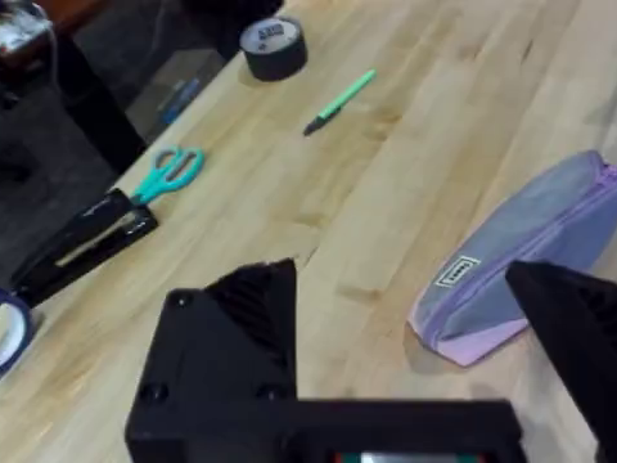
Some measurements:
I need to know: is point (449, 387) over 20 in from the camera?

no

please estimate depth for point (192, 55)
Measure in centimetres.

About 214.3 cm.

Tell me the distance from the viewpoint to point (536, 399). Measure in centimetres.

Roughly 38.7 cm.

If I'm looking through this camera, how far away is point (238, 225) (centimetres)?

That's 55.8 cm.

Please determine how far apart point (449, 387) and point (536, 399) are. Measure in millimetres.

Estimated: 68 mm.

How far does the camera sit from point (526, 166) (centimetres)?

Depth: 52.3 cm.

